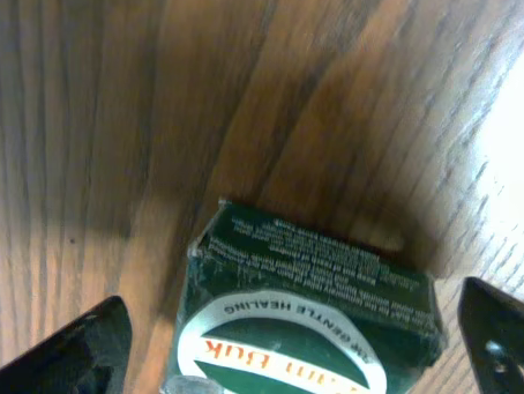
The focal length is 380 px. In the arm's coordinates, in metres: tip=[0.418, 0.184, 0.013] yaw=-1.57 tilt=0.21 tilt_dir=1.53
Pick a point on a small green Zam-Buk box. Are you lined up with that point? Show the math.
Small green Zam-Buk box: pixel (308, 319)
Where the gripper would land: (283, 321)
Error right in the image ~ 0.007 m
Error up in the image ~ 0.007 m
Image right, in the arm's axes = (cos(yaw), sin(yaw)) = (cos(-1.57), sin(-1.57)) = (0.001, -1.000)
Image up, in the arm's axes = (-sin(yaw), cos(yaw)) = (1.000, 0.001)
Move = error right * image right + error up * image up = 0.007 * (0.001, -1.000) + 0.007 * (1.000, 0.001) = (0.007, -0.007) m
Target = tip + move = (0.418, 0.184) + (0.007, -0.007) = (0.425, 0.177) m
Distance to move = sqrt(0.007**2 + (-0.007)**2) = 0.010 m
Lined up (within 0.02 m)? 0.010 < 0.02, so yes
